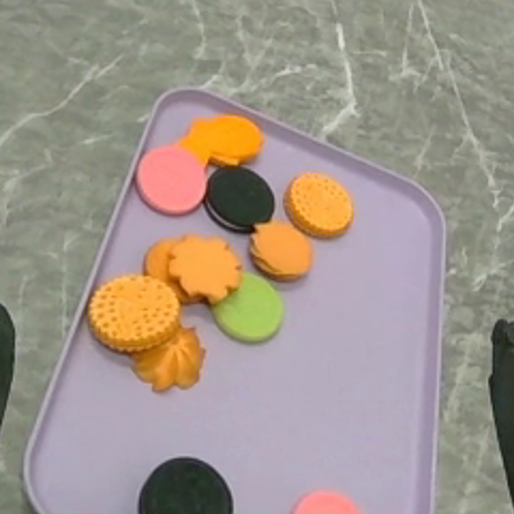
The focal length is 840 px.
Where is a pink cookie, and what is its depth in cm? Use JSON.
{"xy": [168, 176], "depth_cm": 51.7}
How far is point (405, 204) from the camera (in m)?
0.606
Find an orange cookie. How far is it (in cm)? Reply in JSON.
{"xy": [135, 309], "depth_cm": 44.6}
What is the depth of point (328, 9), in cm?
70.1
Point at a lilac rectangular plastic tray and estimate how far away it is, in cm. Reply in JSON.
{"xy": [324, 405], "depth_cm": 48.6}
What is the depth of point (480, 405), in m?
0.539
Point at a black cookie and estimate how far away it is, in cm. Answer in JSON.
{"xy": [187, 497], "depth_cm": 40.9}
